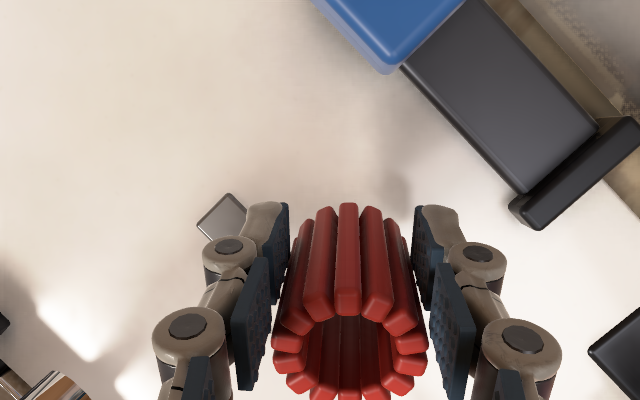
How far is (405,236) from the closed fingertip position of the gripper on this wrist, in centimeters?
8.0

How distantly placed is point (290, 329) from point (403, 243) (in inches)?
2.33

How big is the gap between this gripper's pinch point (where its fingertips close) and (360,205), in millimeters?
75

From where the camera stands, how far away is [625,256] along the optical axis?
0.21 metres

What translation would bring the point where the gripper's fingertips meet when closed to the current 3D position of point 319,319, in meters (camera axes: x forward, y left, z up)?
(-0.021, 0.010, -0.013)

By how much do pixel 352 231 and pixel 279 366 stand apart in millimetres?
46

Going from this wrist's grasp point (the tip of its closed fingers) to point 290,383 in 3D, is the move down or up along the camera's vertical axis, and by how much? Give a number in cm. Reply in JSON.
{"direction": "down", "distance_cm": 3.4}

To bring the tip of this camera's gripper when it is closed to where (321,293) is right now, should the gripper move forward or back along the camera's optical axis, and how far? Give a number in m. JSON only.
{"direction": "back", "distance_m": 0.023}

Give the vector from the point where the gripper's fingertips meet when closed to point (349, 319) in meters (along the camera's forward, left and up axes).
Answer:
(0.018, -0.001, -0.023)

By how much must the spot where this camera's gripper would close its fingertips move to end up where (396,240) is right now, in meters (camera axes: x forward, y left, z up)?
(0.010, -0.016, 0.005)

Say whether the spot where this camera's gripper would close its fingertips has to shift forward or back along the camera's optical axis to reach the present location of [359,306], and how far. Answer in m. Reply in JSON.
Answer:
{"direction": "back", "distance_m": 0.023}

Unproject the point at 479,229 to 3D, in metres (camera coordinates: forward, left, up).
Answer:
(0.209, -0.074, -0.014)

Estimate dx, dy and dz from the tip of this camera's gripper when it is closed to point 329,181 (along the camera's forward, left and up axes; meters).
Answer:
(0.072, 0.005, 0.027)

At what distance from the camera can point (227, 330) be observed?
0.11 m

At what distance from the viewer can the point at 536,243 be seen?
0.21 metres

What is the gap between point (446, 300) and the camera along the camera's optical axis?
105 mm

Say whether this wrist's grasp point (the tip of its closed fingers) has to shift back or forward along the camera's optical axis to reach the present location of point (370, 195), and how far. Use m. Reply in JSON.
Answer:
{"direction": "forward", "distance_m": 0.071}

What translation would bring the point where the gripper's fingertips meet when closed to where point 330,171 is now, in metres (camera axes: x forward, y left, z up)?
(0.071, 0.004, 0.032)

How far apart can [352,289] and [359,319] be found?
47 millimetres

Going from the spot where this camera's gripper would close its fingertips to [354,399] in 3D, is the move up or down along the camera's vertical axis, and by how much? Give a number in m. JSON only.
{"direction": "down", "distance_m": 0.039}
